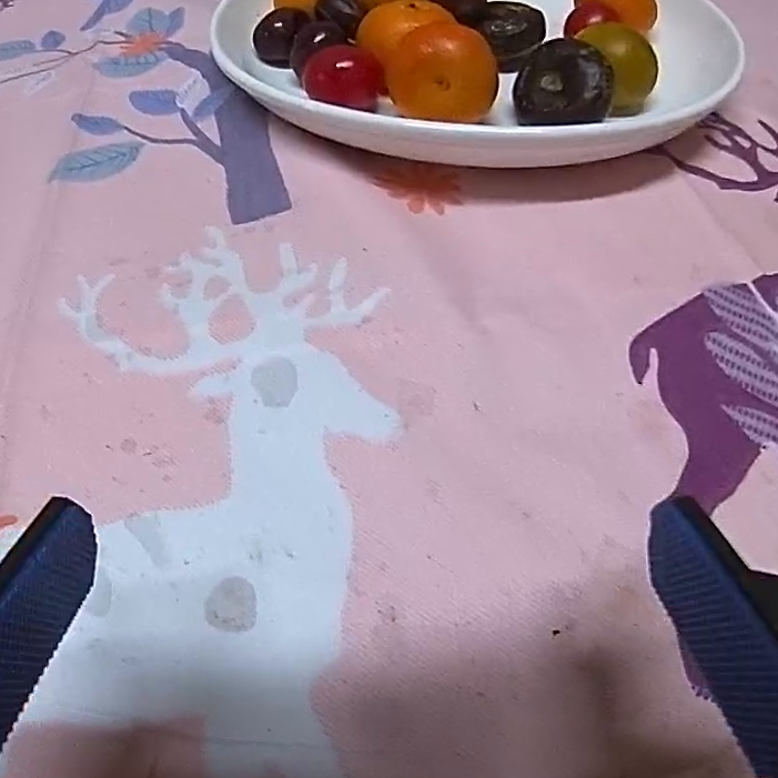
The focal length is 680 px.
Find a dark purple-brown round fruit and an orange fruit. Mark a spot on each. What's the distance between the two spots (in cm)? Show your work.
Dark purple-brown round fruit: at (271, 39), depth: about 29.0 cm
Orange fruit: at (444, 69), depth: about 23.5 cm
Offset in the image plane: about 8.0 cm
Depth offset = 29.0 - 23.5 = 5.5 cm
Straight-line distance = sqrt(offset in the image plane^2 + depth offset^2) = sqrt(8.0^2 + 5.5^2) = 9.7 cm
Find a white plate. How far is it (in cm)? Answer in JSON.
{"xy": [697, 44], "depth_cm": 29.1}
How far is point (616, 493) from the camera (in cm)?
16.3
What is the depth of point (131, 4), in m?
0.377
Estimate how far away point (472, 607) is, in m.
0.146
